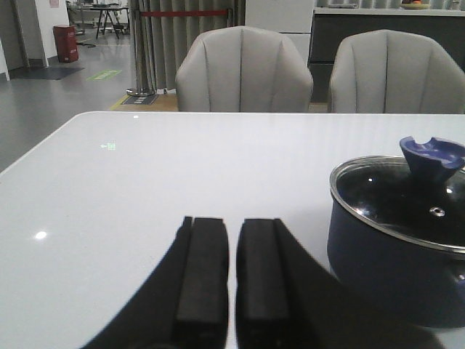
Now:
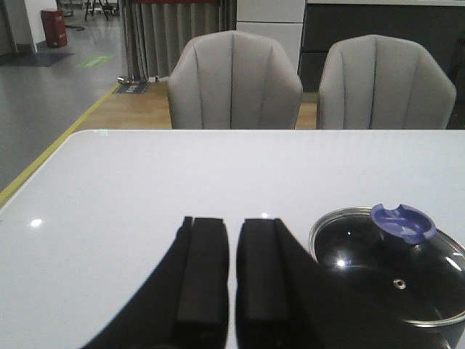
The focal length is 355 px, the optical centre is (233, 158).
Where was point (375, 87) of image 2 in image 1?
[387, 82]
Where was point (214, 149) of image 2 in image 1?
[224, 127]
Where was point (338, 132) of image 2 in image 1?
[351, 115]
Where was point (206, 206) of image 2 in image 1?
[216, 172]
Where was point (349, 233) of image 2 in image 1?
[373, 178]
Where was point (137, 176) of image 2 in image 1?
[144, 147]
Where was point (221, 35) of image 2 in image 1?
[230, 30]
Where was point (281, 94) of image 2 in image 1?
[291, 87]
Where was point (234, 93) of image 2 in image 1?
[243, 88]
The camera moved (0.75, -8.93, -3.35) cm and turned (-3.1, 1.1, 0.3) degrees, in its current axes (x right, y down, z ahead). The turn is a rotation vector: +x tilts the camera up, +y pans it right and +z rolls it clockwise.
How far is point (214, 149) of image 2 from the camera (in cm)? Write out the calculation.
Match in image 1: (224, 127)
Lens distortion: small
Without the rotation = (224, 127) rotated by (3.1, -1.1, -0.3) degrees = (217, 108)
Disparity in y = 108 − 149 = -41 px
Pixels from centre = 108 − 158 = -50 px
Depth = (focal length × move down − pixels from centre × move ahead) / disparity = (355 × (-8.93) − (-50) × (-3.35)) / (-41) = (-3170.15 − 167.5) / (-41) = -3337.65 / (-41) = 81.4 cm
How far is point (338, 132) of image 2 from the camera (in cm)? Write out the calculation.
Match in image 1: (351, 115)
Lens distortion: small
Without the rotation = (351, 115) rotated by (3.1, -1.1, -0.3) degrees = (344, 95)
Disparity in y = 95 − 132 = -37 px
Pixels from centre = 95 − 158 = -63 px
Depth = (focal length × move down − pixels from centre × move ahead) / disparity = (355 × (-8.93) − (-63) × (-3.35)) / (-37) = (-3170.15 − 211.05) / (-37) = -3381.2 / (-37) = 91.4 cm
